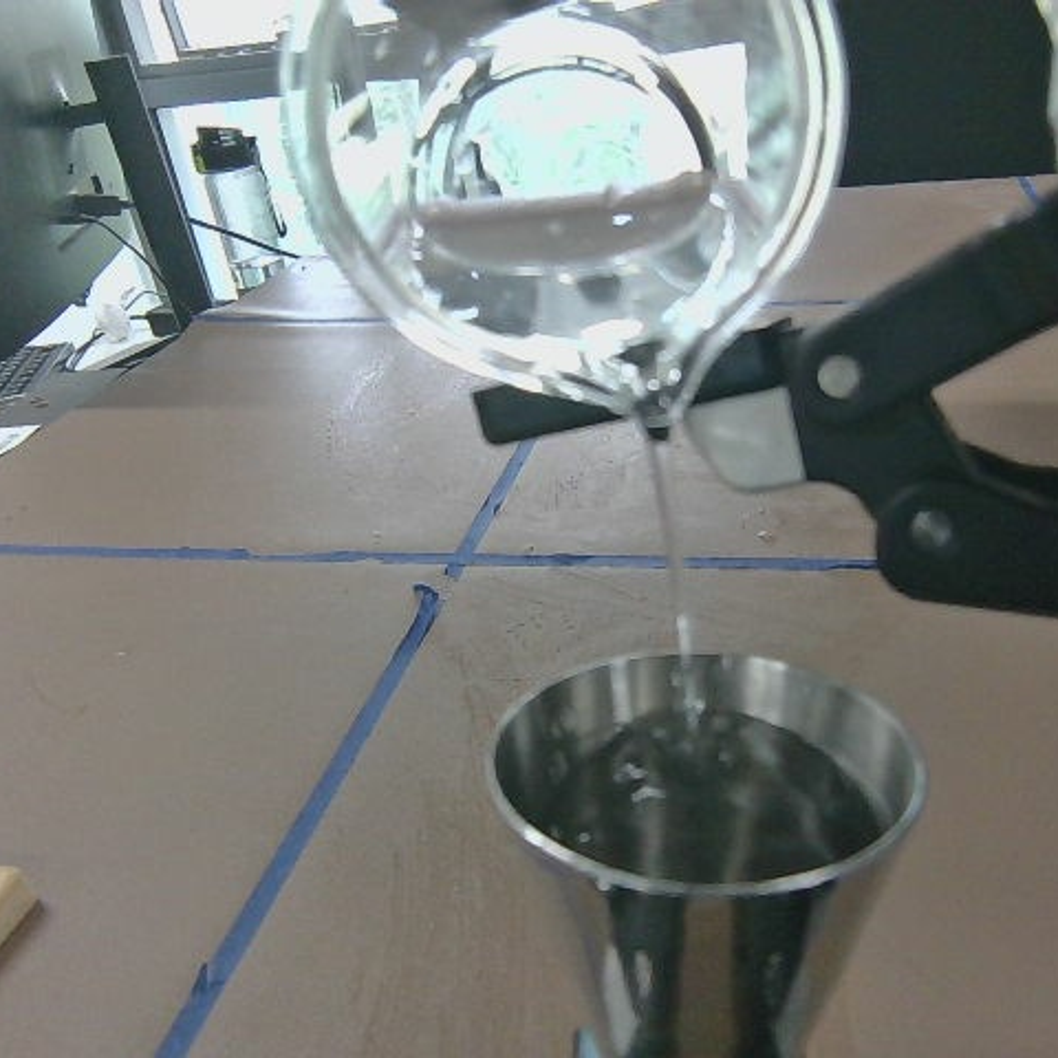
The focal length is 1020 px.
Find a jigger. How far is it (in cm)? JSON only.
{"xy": [713, 953], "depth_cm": 16.2}
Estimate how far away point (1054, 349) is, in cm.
72.2
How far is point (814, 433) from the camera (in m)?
0.123
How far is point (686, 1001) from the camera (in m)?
0.171
